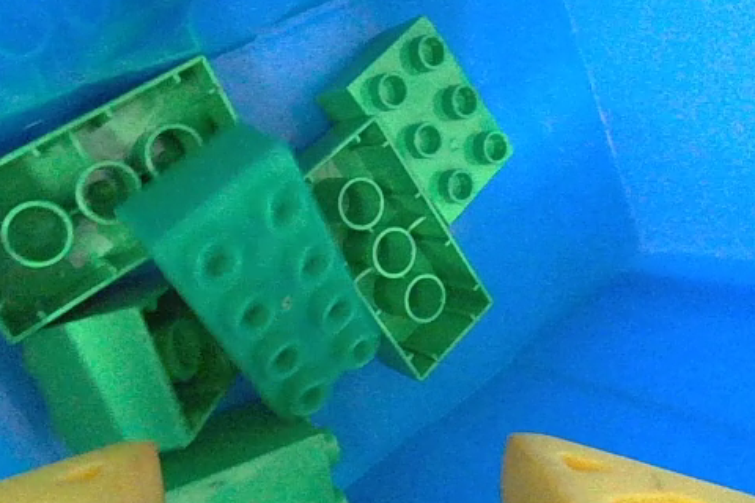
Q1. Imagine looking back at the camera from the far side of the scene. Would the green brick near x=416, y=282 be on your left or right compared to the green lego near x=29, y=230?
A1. Left

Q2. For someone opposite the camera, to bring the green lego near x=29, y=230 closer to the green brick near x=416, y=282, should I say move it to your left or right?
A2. Left

